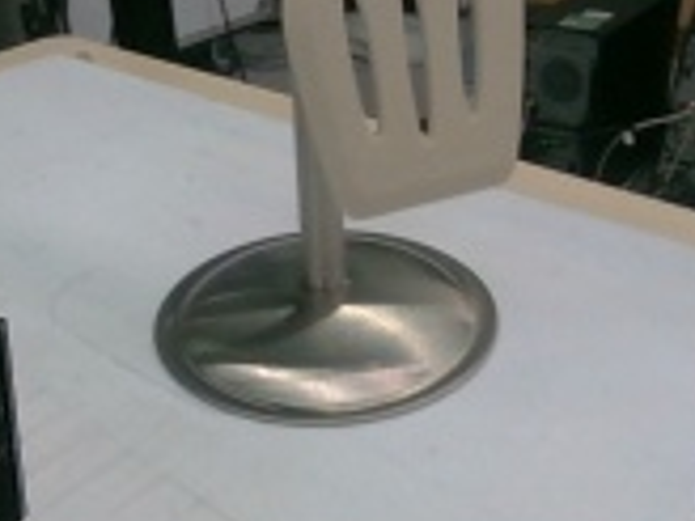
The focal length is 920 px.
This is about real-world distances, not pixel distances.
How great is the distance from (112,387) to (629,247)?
24.9 cm

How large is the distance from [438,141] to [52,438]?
0.182 meters

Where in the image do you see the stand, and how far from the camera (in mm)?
(328, 324), 388 mm

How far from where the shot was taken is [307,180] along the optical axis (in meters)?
0.368

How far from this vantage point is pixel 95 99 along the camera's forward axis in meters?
0.652

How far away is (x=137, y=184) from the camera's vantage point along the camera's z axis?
0.530 meters

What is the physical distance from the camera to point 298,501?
30.8 cm

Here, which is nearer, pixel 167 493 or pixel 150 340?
pixel 167 493

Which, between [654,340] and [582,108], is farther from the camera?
[582,108]

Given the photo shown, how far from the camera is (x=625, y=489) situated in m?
0.311

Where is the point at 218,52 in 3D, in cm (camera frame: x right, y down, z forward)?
(-37.1, -58.3, 264.0)

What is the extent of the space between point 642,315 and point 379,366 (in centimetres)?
11.8

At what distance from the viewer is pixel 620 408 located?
0.347 m

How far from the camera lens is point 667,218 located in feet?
1.611

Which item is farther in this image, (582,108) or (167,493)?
(582,108)

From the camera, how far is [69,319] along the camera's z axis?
1.340 ft

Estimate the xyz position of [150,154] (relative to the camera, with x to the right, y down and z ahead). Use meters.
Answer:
(-0.122, -0.065, 0.565)

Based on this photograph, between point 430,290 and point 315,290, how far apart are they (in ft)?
0.169
